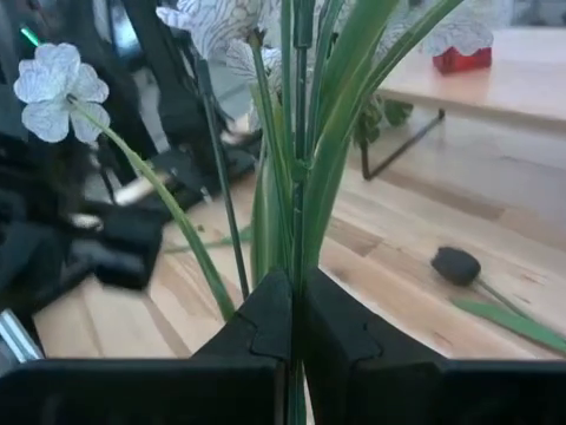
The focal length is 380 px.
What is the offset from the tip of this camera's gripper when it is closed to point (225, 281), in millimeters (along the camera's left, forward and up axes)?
(77, 383, -70)

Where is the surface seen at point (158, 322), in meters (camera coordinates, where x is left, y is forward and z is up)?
(0.155, 0.466, -0.137)

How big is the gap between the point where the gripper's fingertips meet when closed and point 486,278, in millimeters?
376

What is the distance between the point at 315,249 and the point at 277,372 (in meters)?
0.072

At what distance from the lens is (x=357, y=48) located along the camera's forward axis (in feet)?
0.316

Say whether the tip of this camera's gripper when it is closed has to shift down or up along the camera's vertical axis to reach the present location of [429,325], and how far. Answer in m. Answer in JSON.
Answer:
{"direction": "down", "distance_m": 0.093}

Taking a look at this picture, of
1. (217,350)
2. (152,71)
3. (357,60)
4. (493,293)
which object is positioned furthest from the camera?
(152,71)

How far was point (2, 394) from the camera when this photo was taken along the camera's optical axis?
0.034m

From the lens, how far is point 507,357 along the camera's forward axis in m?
0.352

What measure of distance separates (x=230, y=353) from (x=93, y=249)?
0.222m

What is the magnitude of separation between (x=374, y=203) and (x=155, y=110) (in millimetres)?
349

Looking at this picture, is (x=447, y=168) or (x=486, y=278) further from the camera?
(x=447, y=168)

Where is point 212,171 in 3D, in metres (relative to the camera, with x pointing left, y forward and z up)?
(0.122, 0.658, 0.070)

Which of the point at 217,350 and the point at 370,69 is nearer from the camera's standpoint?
the point at 217,350

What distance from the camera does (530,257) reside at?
423 millimetres

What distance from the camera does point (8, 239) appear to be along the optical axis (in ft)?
0.700

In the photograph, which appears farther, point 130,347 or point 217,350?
point 130,347

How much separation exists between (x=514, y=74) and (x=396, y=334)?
0.458 meters

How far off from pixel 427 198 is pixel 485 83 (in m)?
0.159

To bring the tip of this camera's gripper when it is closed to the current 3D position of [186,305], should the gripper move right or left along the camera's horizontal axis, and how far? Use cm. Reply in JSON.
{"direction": "left", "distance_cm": 12.5}

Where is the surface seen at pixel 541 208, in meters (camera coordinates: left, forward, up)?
(-0.305, 0.472, 0.005)

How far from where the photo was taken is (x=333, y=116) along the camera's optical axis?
10.0cm

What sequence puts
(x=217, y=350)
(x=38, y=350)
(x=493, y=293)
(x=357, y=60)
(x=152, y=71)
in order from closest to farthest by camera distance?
(x=217, y=350) < (x=357, y=60) < (x=493, y=293) < (x=38, y=350) < (x=152, y=71)

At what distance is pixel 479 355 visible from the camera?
357mm

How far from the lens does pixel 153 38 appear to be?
502 millimetres

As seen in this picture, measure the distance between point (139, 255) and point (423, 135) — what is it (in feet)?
1.751

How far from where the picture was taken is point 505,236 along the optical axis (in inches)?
17.81
